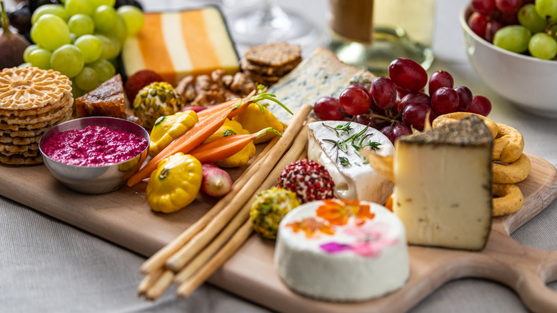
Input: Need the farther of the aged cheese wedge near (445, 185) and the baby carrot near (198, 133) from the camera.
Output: the baby carrot
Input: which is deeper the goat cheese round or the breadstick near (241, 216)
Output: the breadstick
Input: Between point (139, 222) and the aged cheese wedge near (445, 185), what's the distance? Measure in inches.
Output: around 7.0 in
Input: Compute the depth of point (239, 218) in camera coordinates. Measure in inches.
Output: around 18.8 in
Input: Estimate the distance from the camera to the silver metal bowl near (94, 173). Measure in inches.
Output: around 19.4 in
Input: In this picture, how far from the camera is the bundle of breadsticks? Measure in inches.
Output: around 18.5 in
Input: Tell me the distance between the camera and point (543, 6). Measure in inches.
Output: around 22.7 in
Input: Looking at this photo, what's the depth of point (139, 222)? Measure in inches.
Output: around 19.0 in
